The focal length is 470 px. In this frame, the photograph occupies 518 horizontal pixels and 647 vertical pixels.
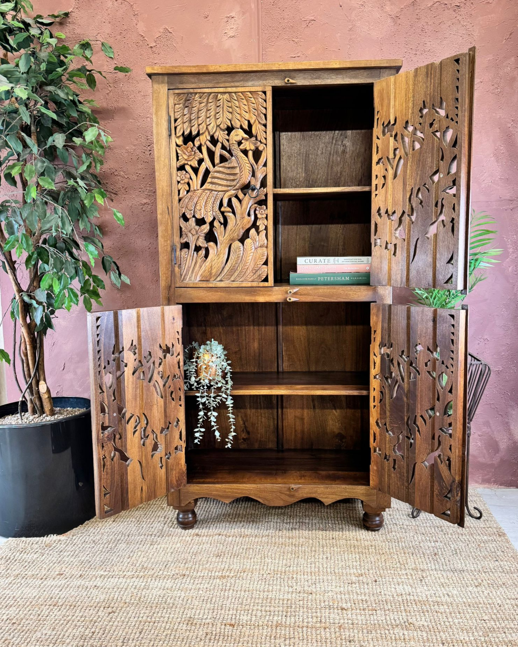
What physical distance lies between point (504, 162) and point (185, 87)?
1.65 metres

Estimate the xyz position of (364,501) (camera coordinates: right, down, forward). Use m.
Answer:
(0.48, 0.81, 2.16)

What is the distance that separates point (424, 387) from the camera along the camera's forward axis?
1.87 meters

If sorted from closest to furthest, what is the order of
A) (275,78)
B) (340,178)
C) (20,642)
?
1. (20,642)
2. (275,78)
3. (340,178)

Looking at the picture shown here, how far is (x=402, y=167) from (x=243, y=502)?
1.81m

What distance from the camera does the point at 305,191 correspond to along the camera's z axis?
6.93 feet

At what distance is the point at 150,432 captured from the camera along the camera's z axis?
6.66ft

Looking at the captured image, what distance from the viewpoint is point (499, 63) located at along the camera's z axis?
2398 mm

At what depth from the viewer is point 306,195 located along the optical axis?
2234 mm

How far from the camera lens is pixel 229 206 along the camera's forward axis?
2143 millimetres

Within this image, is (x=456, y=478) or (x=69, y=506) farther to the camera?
(x=69, y=506)

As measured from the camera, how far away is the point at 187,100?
206 centimetres

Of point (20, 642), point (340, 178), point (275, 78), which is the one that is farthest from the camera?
point (340, 178)

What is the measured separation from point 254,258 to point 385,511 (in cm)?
145

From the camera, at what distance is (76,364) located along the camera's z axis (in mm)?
2721

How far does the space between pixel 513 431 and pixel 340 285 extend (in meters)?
1.36

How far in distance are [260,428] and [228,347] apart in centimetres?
48

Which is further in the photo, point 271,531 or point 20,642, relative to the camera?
point 271,531

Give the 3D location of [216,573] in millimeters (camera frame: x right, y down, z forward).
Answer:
(-173, 1008, 1900)

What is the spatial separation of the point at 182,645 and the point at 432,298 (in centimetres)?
167

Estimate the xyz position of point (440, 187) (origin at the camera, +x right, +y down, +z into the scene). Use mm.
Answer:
(686, -517, 1791)

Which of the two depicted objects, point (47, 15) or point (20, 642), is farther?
point (47, 15)

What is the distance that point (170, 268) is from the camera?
212 centimetres
